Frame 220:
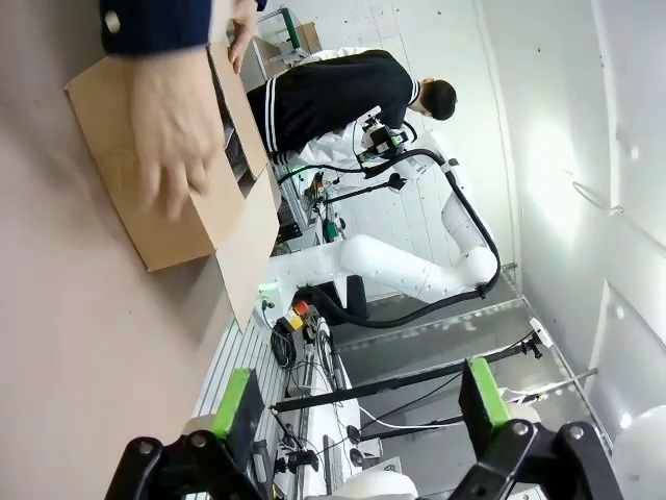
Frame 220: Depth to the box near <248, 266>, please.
1.7 ft

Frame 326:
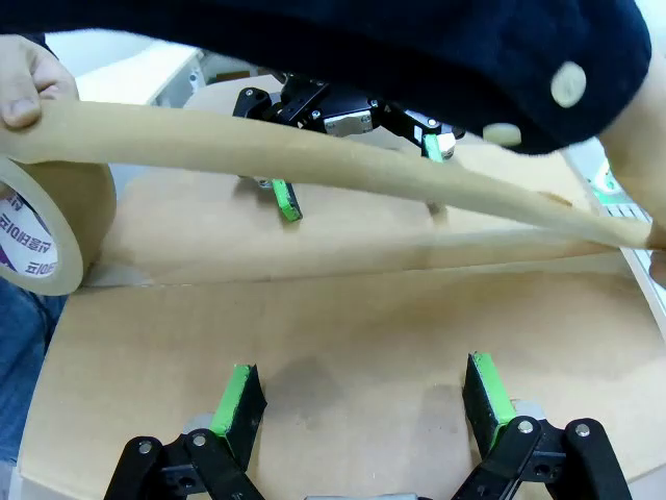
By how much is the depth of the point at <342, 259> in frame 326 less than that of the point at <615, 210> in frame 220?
6.3 ft

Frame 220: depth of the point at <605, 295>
8.6 ft

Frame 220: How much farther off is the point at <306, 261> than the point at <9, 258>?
2.7 ft

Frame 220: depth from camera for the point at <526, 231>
12.5 ft

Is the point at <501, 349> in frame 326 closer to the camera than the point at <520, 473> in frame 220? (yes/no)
no

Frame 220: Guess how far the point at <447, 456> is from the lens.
8.2 ft

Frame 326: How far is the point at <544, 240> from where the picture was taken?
1.1 ft

